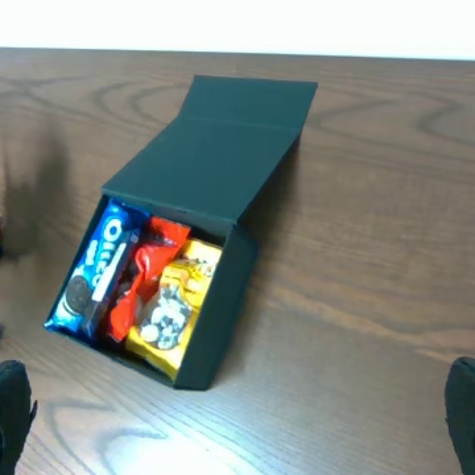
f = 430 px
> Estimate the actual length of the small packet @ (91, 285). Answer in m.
0.164
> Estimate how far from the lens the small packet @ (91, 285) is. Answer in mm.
503
